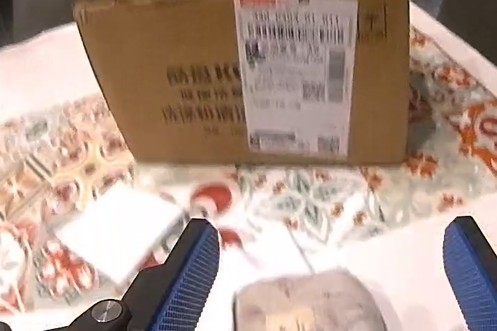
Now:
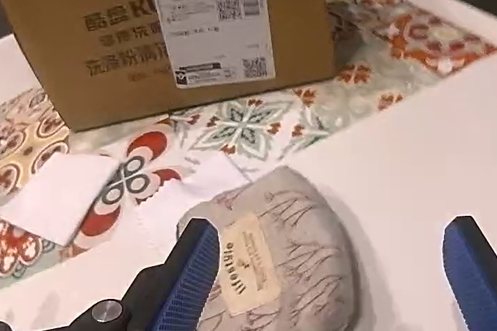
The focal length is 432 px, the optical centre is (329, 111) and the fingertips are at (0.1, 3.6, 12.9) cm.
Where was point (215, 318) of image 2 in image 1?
out of view
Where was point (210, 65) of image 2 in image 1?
[285, 135]
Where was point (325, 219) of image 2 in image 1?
[373, 330]
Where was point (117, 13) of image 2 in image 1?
[201, 73]
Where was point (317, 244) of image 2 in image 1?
out of view
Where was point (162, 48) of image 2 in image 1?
[241, 111]
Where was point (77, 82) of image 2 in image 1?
[150, 124]
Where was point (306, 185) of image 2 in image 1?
[361, 290]
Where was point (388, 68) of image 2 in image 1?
[454, 164]
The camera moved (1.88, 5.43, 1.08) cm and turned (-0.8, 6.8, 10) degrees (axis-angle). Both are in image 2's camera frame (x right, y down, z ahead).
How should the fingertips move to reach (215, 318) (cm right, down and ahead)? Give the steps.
Match in image 1: out of view, so can't triangulate
Depth ≈ 16.9 cm
Right of the camera ≈ -5.0 cm
Down from the camera ≈ 9.1 cm
From the fingertips = (right, down, depth) − fingertips = (-5.0, 9.1, 16.9) − (0.1, 3.6, 12.9) = (-5.1, 5.5, 4.0) cm
Between the fingers? no
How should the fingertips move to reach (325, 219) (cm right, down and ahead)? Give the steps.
Match in image 1: (373, 330)
Lens distortion: too large to triangulate
Depth ≈ 18.5 cm
Right of the camera = (x − centre x) × depth ÷ focal length = (325 − 329) × 18.5 ÷ 432 = -0.2 cm
Down from the camera = (y − centre y) × depth ÷ focal length = (219 − 111) × 18.5 ÷ 432 = 4.6 cm
From the fingertips = (right, down, depth) − fingertips = (-0.2, 4.6, 18.5) − (0.1, 3.6, 12.9) = (-0.3, 1.0, 5.6) cm
Between the fingers? no
